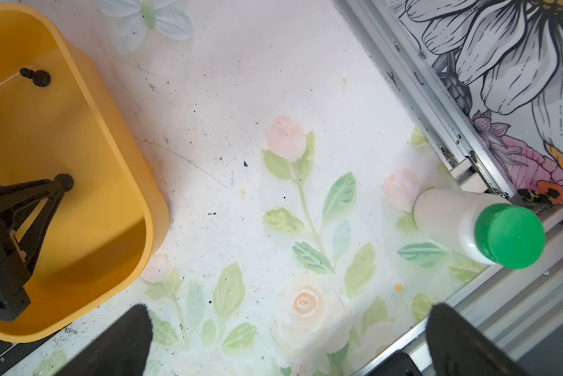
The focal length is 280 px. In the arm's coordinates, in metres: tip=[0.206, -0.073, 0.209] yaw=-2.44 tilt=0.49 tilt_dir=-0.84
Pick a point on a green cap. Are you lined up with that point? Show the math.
Green cap: pixel (513, 237)
Where the gripper would land: (288, 213)
Error right in the image ≈ 0.152 m
Error up in the image ≈ 0.002 m
Image right, in the arm's axes = (cos(yaw), sin(yaw)) = (cos(-2.44), sin(-2.44)) = (-0.764, -0.645)
Image up, in the arm's axes = (-sin(yaw), cos(yaw)) = (0.645, -0.764)
Move = error right × image right + error up × image up = 0.152 × (-0.764, -0.645) + 0.002 × (0.645, -0.764) = (-0.115, -0.100) m
New position = tip + move = (0.206, -0.073) + (-0.115, -0.100) = (0.091, -0.173) m
Length of the move = √((-0.115)² + (-0.100)²) = 0.152 m
Lined up (within 0.02 m)? 0.152 ≥ 0.02, so no
